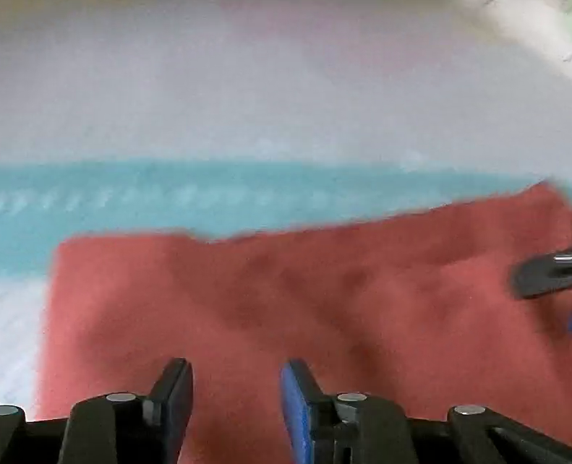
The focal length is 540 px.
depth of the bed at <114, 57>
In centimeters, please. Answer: about 50.5 centimeters
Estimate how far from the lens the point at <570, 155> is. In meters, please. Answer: about 0.504 meters
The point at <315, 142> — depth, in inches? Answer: about 17.2 inches
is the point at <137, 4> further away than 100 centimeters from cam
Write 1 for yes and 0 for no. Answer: 0
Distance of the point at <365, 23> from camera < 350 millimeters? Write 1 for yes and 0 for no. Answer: 0
